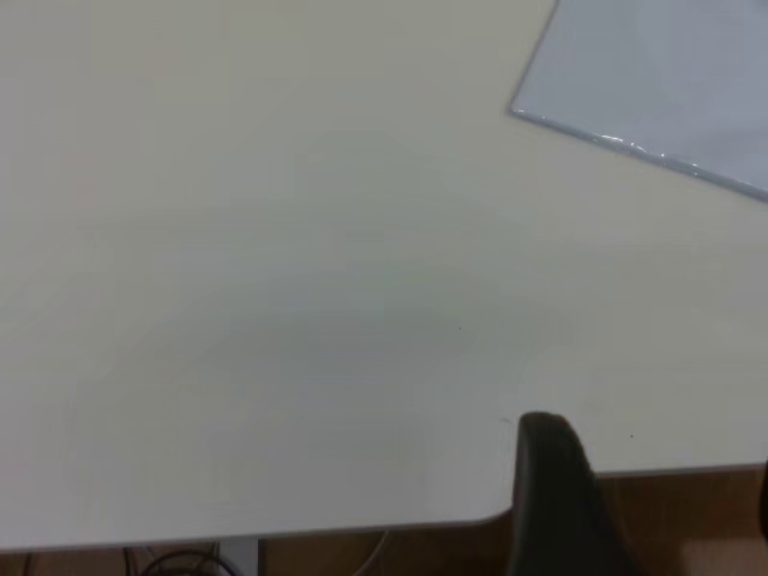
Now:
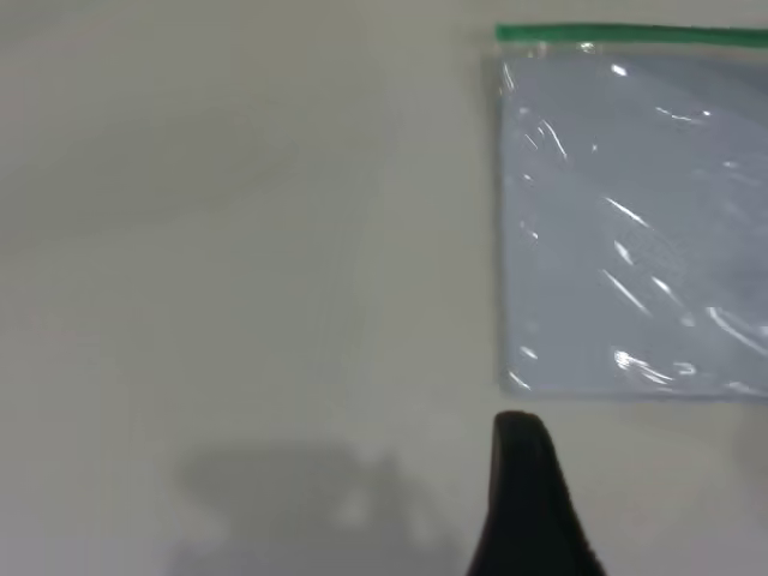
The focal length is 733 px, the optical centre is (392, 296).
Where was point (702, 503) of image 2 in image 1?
[728, 324]
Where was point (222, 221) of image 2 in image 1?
[374, 49]
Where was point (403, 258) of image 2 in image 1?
[507, 99]
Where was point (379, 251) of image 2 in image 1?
[489, 91]
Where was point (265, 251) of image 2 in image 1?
[400, 74]
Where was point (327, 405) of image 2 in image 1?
[421, 182]
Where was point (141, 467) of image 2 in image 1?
[271, 189]
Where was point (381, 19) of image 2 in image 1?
out of view
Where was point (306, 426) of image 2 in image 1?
[401, 193]
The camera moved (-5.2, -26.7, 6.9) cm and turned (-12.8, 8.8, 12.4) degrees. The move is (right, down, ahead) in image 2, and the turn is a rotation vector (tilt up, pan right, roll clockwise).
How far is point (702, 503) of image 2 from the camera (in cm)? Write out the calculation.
Match in image 1: (728, 324)
Lens distortion: small
Corrected for the turn = (728, 324) rotated by (12.8, -8.8, -12.4) degrees = (588, 103)
Shift in y = 103 − 503 = -400 px
Pixels from centre = 103 − 296 = -193 px
Depth = (focal length × move down − pixels from centre × move ahead) ÷ shift = (733 × (-26.7) − (-193) × 6.9) ÷ (-400) = (-19571.1 − (-1331.7)) ÷ (-400) = -18239.4 ÷ (-400) = 45.6 cm
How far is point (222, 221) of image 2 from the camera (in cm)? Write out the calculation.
Match in image 1: (374, 49)
Lens distortion: small
Corrected for the turn = (374, 49) rotated by (12.8, -8.8, -12.4) degrees = (172, -135)
Shift in y = -135 − 221 = -356 px
Pixels from centre = -135 − 296 = -431 px
Depth = (focal length × move down − pixels from centre × move ahead) ÷ shift = (733 × (-26.7) − (-431) × 6.9) ÷ (-356) = (-19571.1 − (-2973.9)) ÷ (-356) = -16597.2 ÷ (-356) = 46.6 cm
